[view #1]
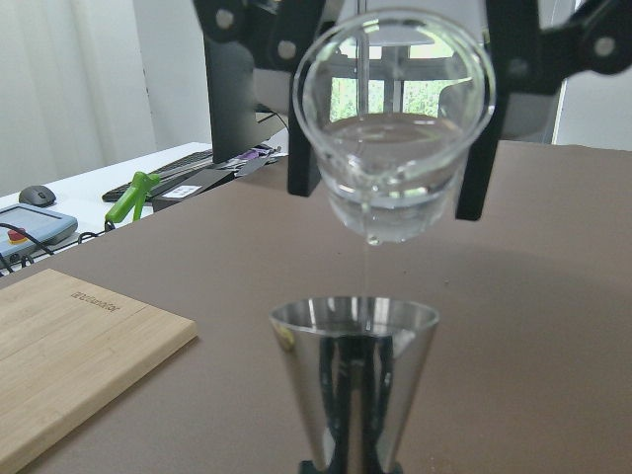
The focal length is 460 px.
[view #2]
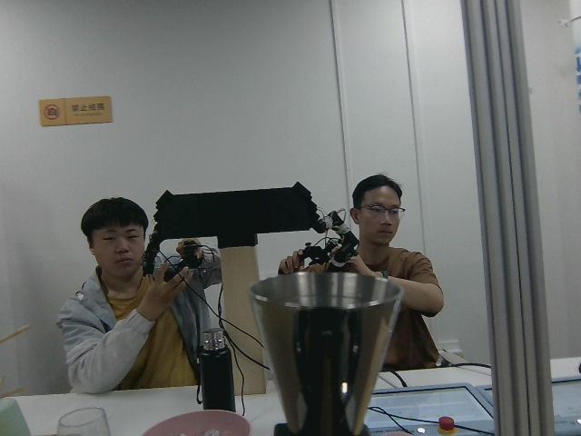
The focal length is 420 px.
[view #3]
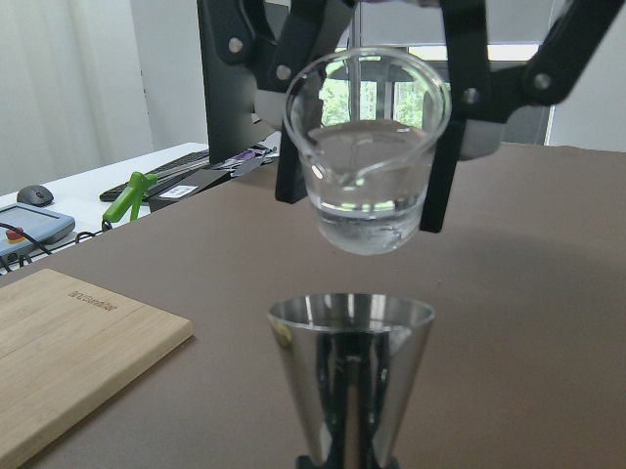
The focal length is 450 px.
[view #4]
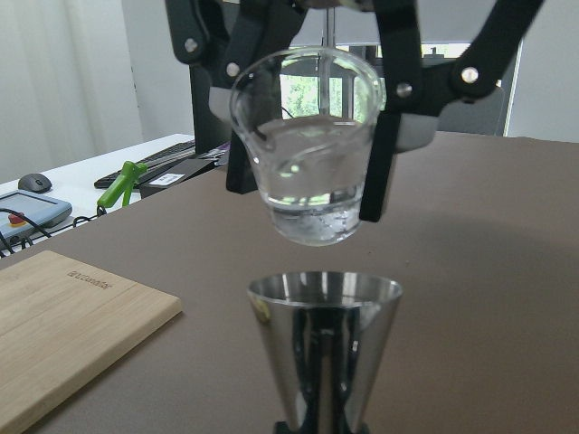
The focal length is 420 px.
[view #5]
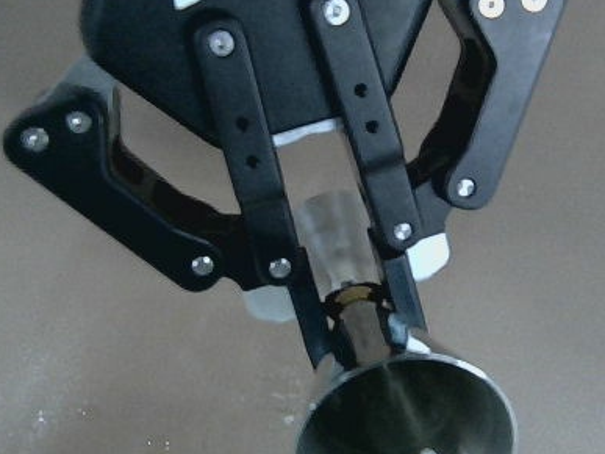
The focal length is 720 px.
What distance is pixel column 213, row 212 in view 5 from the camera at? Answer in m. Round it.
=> 0.18 m.
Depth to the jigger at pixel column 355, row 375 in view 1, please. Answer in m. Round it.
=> 0.11 m.
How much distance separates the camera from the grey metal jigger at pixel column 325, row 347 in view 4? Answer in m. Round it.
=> 0.14 m.
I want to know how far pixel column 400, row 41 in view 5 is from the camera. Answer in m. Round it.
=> 0.15 m.
